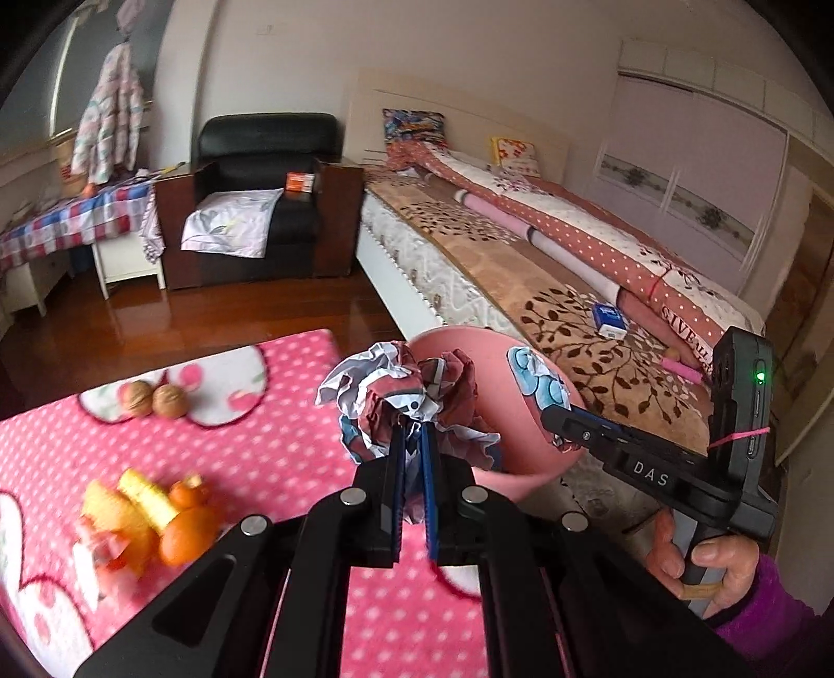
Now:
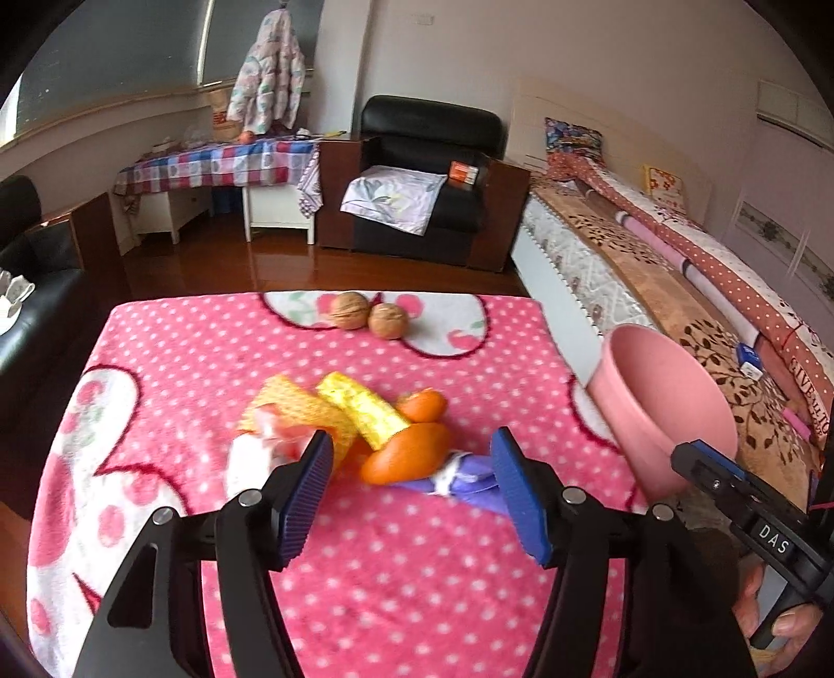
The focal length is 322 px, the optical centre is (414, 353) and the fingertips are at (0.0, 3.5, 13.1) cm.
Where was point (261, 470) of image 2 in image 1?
[92, 571]
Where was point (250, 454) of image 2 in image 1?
[83, 559]
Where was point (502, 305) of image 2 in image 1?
[283, 348]
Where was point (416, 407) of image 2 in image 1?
[179, 496]
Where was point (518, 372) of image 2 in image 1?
[296, 423]
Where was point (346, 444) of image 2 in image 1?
[143, 536]
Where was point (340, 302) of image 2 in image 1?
[129, 393]
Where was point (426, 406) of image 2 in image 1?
[184, 494]
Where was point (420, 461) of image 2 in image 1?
[190, 544]
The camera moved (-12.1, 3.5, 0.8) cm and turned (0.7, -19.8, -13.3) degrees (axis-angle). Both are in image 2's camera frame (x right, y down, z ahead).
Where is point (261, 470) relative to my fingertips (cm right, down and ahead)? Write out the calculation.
Same point in image 1: (92, 571)
Lens distortion: too large to triangulate
Estimated depth ~ 14.9 cm
Right of the camera ~ -8.1 cm
Down from the camera ~ 6.2 cm
From the fingertips = (right, down, depth) - fingertips = (-8.1, 6.2, 14.9) - (0.0, 3.5, 13.1) = (-8.1, 2.7, 1.8) cm
Between the fingers? no
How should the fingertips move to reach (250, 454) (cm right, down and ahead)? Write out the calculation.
Same point in image 1: (83, 559)
Lens distortion: too large to triangulate
Estimated depth ~ 15.6 cm
Right of the camera ~ -9.1 cm
Down from the camera ~ 5.6 cm
From the fingertips = (right, down, depth) - fingertips = (-9.1, 5.6, 15.6) - (0.0, 3.5, 13.1) = (-9.1, 2.1, 2.5) cm
Between the fingers? no
